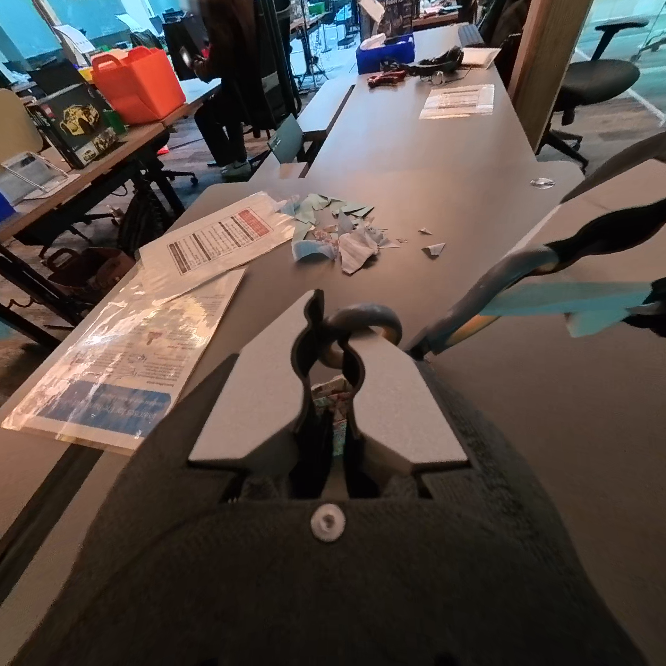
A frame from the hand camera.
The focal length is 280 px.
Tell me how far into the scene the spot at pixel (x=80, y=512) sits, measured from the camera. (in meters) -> Approximately 0.266 m.
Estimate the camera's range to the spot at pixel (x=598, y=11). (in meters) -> Approximately 3.404 m.
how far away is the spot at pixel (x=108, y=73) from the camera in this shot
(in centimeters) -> Approximately 160.5 cm.
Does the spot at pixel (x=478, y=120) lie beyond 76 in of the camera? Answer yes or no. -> No.
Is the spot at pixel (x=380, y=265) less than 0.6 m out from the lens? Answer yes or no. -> Yes.
